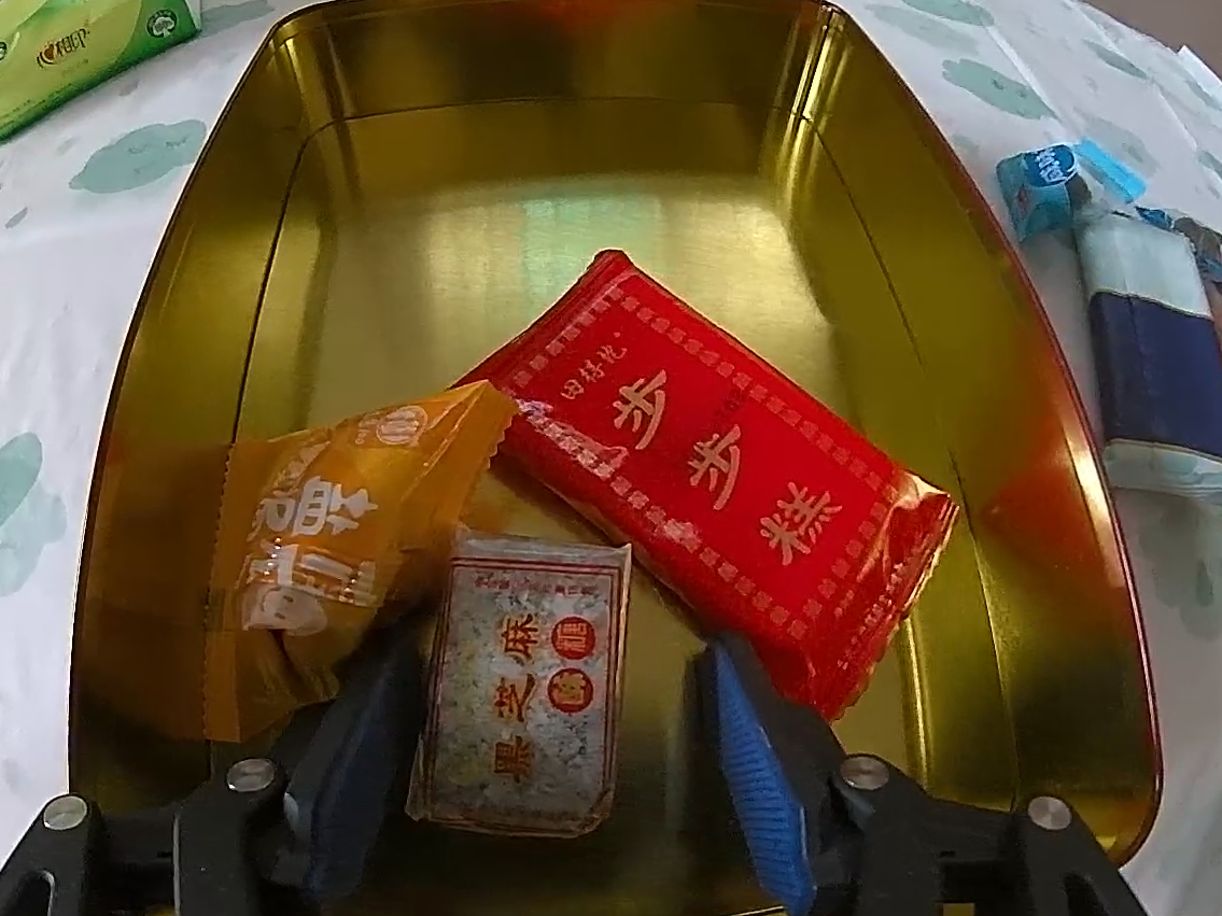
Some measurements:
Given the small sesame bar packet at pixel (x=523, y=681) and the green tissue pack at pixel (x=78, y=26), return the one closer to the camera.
The small sesame bar packet

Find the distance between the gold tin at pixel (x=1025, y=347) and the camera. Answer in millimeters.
110 millimeters

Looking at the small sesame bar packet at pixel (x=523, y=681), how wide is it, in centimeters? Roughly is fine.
3 centimeters

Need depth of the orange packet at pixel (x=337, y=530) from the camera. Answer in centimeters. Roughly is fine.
10 centimeters

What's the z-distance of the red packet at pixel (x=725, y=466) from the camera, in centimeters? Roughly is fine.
13 centimeters

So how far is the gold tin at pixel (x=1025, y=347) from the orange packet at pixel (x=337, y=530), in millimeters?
136 millimeters

